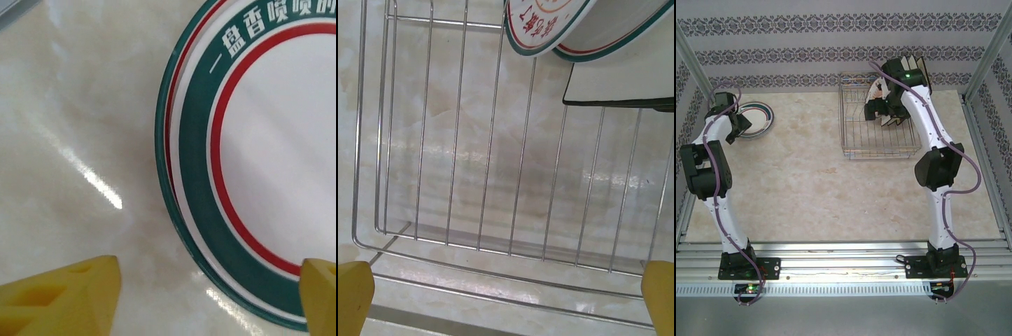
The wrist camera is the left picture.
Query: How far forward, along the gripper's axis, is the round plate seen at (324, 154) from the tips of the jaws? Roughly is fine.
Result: 4 inches.
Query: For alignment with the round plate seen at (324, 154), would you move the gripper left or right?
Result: Right.
